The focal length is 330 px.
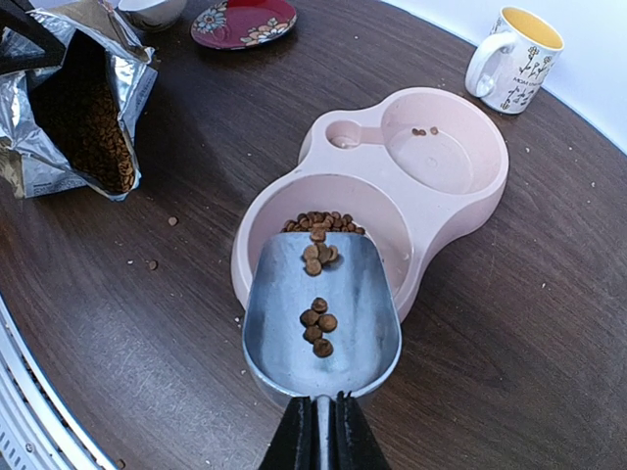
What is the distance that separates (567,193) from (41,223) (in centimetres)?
63.4

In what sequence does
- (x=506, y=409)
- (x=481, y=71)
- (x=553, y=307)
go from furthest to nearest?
1. (x=481, y=71)
2. (x=553, y=307)
3. (x=506, y=409)

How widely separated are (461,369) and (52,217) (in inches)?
17.98

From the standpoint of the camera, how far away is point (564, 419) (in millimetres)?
228

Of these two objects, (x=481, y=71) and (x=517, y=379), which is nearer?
(x=517, y=379)

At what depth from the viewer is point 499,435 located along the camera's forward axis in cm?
22.7

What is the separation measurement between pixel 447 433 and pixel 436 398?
34 mm

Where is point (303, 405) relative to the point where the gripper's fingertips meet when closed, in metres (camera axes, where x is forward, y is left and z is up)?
(-0.009, 0.006, 0.007)

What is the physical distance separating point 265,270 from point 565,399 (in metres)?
0.319

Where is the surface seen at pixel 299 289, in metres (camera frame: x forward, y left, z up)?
(0.139, 0.008, -0.024)

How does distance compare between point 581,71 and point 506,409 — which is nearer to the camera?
point 506,409

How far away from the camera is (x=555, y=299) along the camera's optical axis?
0.277 m

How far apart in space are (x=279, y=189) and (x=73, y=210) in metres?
0.250

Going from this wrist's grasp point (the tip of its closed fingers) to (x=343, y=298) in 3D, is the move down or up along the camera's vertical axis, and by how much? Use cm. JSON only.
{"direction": "up", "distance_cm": 2.7}

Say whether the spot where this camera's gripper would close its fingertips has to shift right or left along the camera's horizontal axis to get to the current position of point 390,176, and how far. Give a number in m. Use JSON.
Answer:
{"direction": "right", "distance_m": 0.057}

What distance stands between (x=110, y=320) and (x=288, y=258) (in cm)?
22.4

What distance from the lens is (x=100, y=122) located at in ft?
0.932

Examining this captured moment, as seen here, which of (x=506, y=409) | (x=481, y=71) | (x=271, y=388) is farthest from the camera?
(x=481, y=71)

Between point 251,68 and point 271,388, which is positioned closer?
point 271,388

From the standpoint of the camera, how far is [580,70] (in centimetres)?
35.8

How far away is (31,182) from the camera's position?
24.1 cm

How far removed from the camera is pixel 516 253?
0.296 m

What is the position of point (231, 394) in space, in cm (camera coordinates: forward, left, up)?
(24.2, 7.1, -13.1)

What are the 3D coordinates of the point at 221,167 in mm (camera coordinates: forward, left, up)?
(326, 99, 66)

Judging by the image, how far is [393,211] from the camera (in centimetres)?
25.9

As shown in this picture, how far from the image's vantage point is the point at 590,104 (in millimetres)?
386

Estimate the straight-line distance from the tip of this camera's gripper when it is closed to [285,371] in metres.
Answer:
0.020
